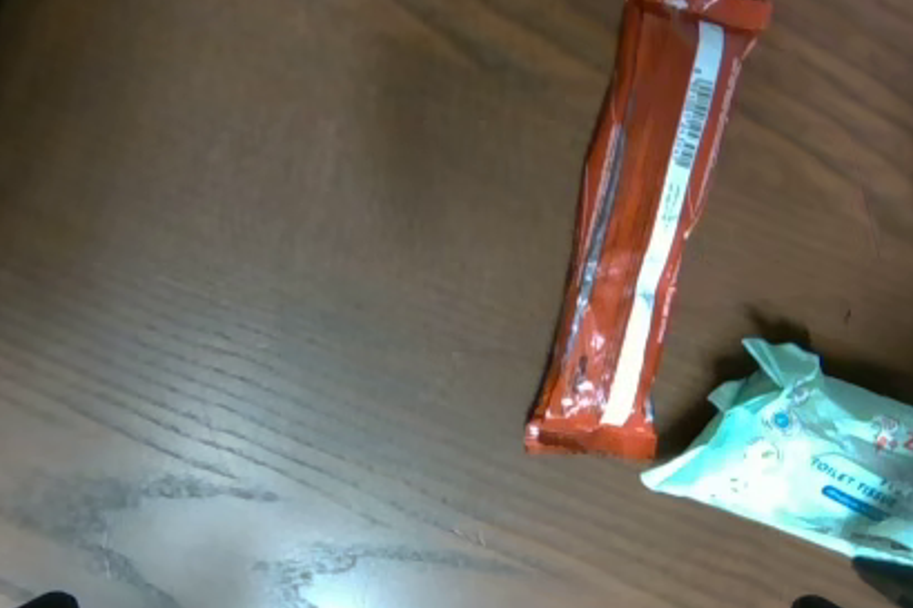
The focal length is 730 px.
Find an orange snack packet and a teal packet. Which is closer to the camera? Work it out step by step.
Orange snack packet: at (693, 25), depth: about 25.3 cm
Teal packet: at (827, 459), depth: about 28.0 cm
Compare the depths: 25.3 < 28.0
Closer: orange snack packet
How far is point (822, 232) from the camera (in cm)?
28.7
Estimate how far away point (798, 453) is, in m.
0.281
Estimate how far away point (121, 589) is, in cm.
29.5
